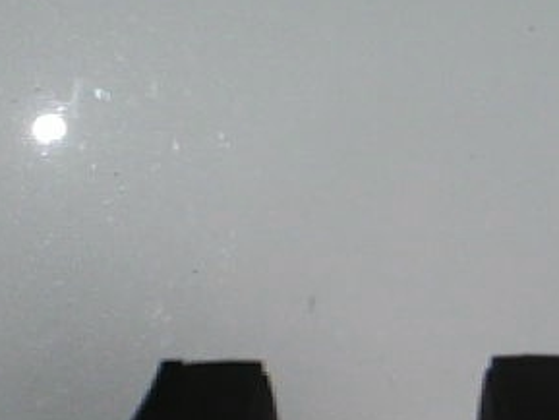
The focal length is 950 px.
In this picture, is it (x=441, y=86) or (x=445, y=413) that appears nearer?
(x=445, y=413)

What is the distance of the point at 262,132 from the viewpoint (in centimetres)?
43.4

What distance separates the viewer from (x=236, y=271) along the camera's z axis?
15.86 inches

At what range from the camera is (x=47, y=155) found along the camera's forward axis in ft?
1.390

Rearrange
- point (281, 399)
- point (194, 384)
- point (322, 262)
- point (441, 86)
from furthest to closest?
1. point (441, 86)
2. point (322, 262)
3. point (281, 399)
4. point (194, 384)

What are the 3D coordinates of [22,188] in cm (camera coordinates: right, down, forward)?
(-10.9, -0.9, 41.6)

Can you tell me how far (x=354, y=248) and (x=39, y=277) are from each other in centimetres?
13.0

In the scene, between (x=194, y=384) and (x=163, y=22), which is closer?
(x=194, y=384)

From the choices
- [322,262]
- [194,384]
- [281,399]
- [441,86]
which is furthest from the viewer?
[441,86]

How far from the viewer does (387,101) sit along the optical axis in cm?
44.5

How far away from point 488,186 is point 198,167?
0.430ft

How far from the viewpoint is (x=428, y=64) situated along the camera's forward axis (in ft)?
1.498

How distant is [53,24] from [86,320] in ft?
0.490

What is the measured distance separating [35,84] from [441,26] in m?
0.196

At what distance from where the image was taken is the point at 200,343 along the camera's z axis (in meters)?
0.388

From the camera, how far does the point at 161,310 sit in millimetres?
394

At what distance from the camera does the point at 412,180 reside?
1.399 ft

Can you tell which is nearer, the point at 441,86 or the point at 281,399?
the point at 281,399

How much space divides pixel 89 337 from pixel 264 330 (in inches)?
2.70

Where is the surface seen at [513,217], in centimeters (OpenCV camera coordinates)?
(10.5, 0.4, 42.0)

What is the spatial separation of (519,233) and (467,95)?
75 mm

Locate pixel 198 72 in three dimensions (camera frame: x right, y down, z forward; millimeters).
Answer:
(-38, -64, 448)

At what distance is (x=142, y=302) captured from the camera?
395mm
